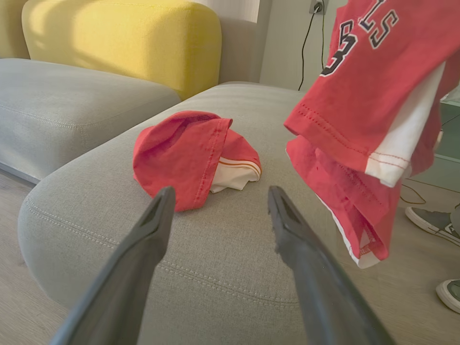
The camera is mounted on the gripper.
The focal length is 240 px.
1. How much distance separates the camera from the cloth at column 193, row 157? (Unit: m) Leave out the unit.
0.344
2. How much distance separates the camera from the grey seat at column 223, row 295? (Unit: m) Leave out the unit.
0.292
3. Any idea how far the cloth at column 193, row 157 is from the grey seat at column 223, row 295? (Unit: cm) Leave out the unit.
18.8
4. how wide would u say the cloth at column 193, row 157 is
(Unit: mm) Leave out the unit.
126
